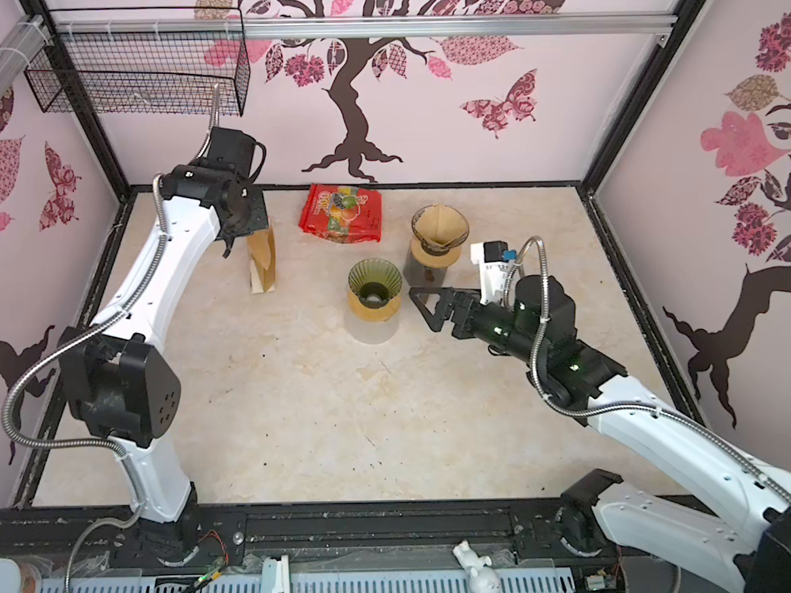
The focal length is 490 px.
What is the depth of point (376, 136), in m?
1.190
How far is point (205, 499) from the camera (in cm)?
79.3
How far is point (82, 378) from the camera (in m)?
0.471
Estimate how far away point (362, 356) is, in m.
0.944
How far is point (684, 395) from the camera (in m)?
0.953
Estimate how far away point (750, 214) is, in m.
0.808
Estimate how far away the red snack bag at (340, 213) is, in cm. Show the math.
Physical span ~ 18.6 cm
Endpoints: (300, 213), (381, 213)
Apparent span = 381 - 300 = 81 px
Depth = focal length * physical span / apparent span = 490 * 18.6 / 81 = 112.5 cm
